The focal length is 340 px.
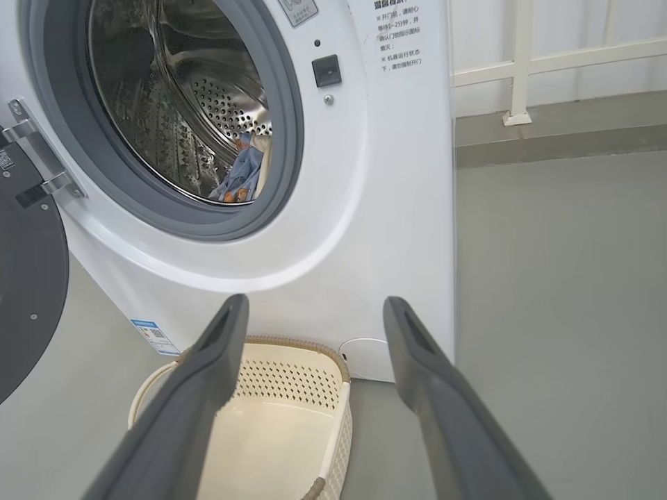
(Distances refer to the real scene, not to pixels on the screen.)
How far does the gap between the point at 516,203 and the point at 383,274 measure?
58.9 cm

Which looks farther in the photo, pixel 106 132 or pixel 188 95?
pixel 188 95

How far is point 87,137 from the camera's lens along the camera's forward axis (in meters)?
0.39

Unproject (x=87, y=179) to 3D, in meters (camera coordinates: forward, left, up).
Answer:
(0.420, 0.323, 0.093)

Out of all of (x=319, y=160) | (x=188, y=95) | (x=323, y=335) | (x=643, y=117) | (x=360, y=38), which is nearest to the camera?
(x=360, y=38)

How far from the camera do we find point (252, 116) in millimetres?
651

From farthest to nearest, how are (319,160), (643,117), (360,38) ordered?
(643,117) → (319,160) → (360,38)

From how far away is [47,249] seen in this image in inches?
15.87

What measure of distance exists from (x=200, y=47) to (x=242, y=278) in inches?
17.25

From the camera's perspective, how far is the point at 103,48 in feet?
1.36

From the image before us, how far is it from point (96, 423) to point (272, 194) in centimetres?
57.4

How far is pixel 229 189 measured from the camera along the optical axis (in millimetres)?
533

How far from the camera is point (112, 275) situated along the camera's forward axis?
523 millimetres

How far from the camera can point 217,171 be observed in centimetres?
64.0

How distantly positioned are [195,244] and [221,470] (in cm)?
33.2

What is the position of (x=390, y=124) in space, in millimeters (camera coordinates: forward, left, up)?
(280, -46, 101)

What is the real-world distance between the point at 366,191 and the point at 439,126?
0.08 m

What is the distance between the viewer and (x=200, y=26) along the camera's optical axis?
1.870ft

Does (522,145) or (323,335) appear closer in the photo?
(323,335)

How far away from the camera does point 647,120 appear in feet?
2.81

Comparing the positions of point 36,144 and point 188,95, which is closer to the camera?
point 36,144

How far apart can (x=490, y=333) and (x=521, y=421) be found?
14.1cm

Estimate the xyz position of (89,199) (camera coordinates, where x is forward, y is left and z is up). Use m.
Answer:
(0.442, 0.336, 0.070)
